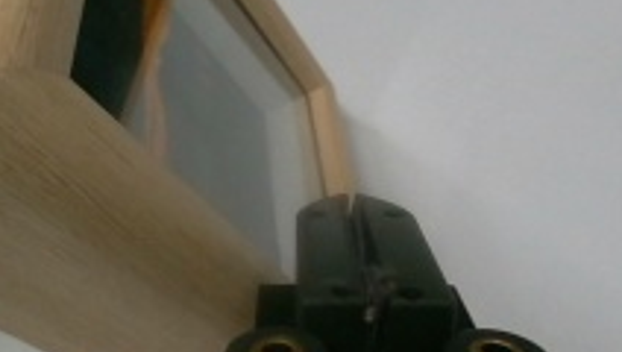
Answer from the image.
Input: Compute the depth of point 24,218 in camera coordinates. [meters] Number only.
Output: 0.068
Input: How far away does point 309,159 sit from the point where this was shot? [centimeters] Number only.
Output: 17.6
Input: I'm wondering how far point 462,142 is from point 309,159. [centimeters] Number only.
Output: 5.9
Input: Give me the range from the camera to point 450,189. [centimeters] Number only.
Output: 19.6
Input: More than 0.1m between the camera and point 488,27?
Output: yes
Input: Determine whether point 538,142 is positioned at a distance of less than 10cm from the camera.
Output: no
